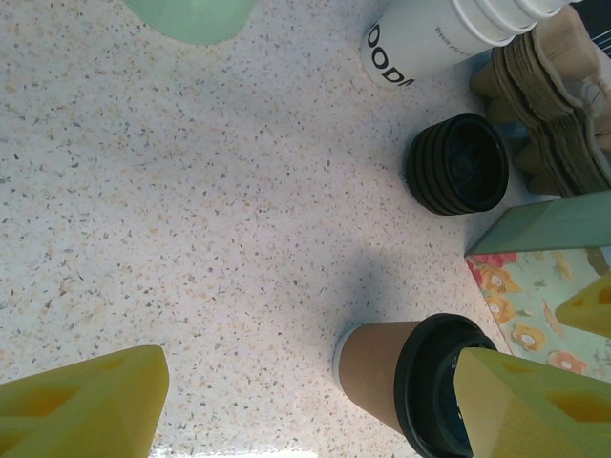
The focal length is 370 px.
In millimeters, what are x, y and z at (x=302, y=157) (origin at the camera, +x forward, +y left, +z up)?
(305, 3, 58)

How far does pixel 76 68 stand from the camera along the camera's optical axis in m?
0.229

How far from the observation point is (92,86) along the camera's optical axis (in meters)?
0.232

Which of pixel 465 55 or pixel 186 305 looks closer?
pixel 186 305

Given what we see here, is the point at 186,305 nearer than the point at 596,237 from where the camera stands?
Yes

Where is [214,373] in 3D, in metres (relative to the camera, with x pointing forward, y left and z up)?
(0.248, 0.061, -0.097)

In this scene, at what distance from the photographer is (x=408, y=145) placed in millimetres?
370

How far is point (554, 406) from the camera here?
6.2cm

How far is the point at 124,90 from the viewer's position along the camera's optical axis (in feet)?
0.793

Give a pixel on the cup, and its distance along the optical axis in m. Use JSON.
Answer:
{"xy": [386, 367], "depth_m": 0.232}

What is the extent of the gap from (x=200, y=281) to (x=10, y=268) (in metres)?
0.104

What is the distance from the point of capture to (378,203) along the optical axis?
0.341 m

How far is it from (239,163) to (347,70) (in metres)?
0.147

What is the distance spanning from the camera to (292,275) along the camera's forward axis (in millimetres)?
287

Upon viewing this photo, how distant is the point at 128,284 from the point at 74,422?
184mm

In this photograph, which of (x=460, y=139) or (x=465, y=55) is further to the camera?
(x=460, y=139)

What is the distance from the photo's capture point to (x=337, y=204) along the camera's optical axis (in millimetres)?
317

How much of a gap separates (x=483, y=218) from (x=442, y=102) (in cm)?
13.8
